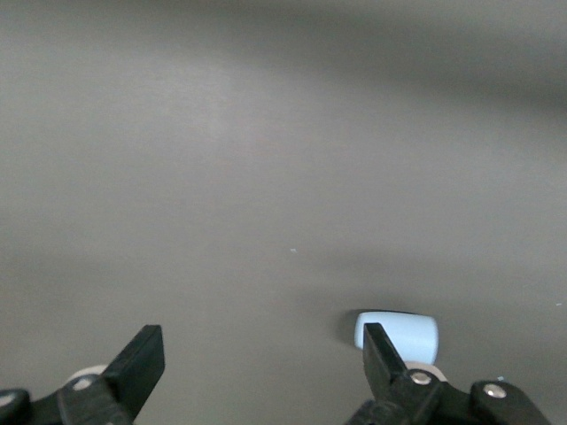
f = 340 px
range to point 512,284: 21.5 in
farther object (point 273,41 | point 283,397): Point 283,397
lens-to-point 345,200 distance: 21.0 in
